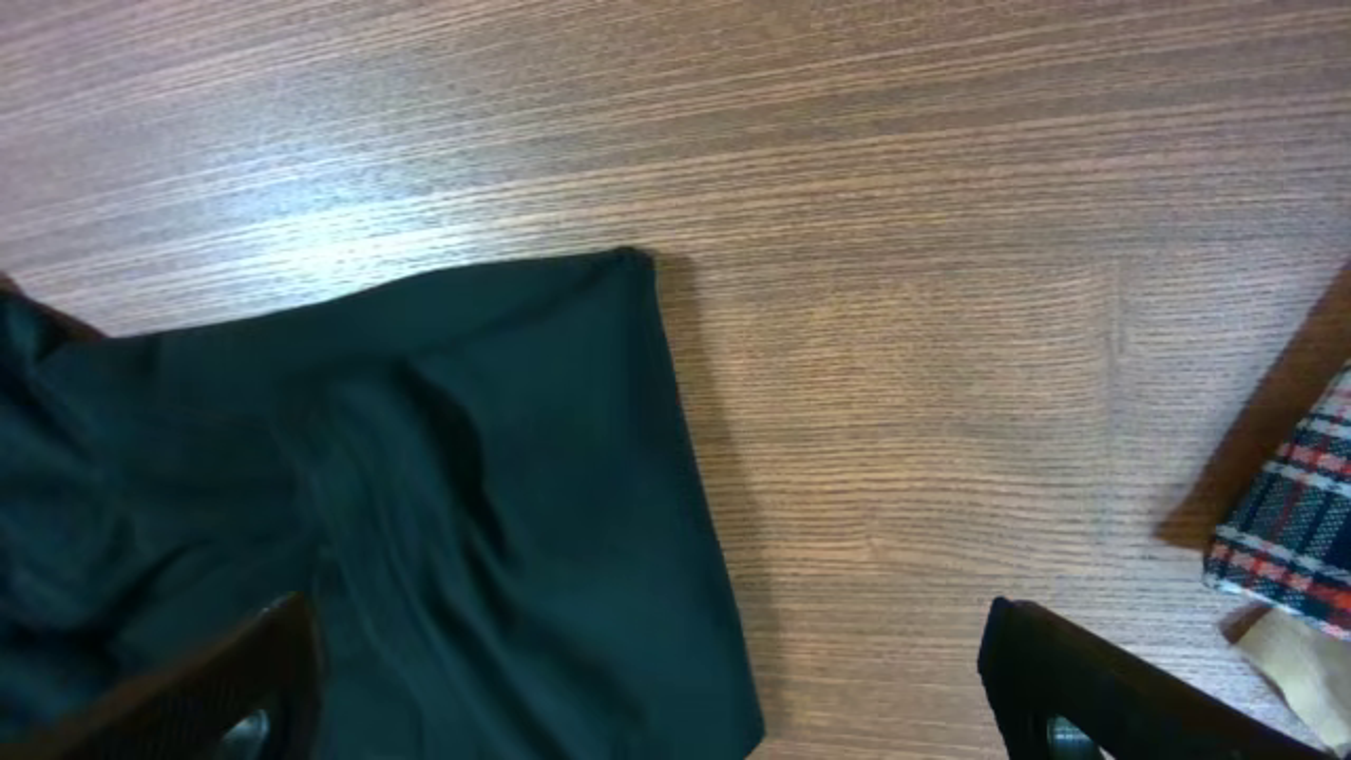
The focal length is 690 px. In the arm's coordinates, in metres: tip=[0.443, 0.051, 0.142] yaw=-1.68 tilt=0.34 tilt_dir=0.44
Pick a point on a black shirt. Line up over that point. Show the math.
Black shirt: pixel (467, 486)
Going straight down, the gripper lands at: (747, 418)
Gap right in the image ≈ -0.103 m
Gap up in the image ≈ -0.029 m
Image right, in the arm's axes = (cos(yaw), sin(yaw)) = (cos(-1.68), sin(-1.68)) = (-0.109, -0.994)
Image up, in the arm's axes = (-sin(yaw), cos(yaw)) = (0.994, -0.109)
Move = gap right × image right + gap up × image up = -0.103 × (-0.109, -0.994) + (-0.029) × (0.994, -0.109) = (-0.018, 0.106) m
New position = tip + move = (0.443, 0.051) + (-0.018, 0.106) = (0.425, 0.157) m
Length of the move = √((-0.018)² + 0.106²) = 0.108 m
Already lined up (within 0.02 m)? 0.108 ≥ 0.02, so no
